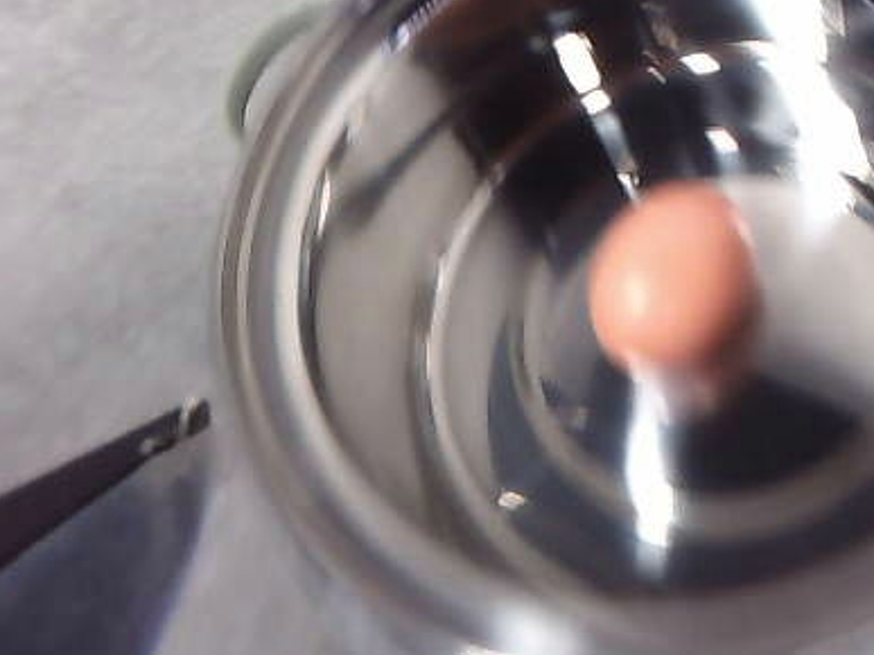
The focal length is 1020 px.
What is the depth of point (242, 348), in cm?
25.6
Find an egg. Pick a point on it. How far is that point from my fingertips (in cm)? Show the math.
Where the fingertips would meet: pixel (577, 428), depth ≈ 13.4 cm
Egg: pixel (674, 285), depth ≈ 28.5 cm
Ahead = object depth - fingertip depth = 28.5 - 13.4 = 15.1 cm
Right of the fingertips ≈ 2.7 cm
Down from the fingertips ≈ -1.1 cm
Distance = √(ahead² + right² + down²) = √(15.1² + 2.7² + (-1.1)²) = 15.4 cm
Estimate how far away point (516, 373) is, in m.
0.335
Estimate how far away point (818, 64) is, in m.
0.320
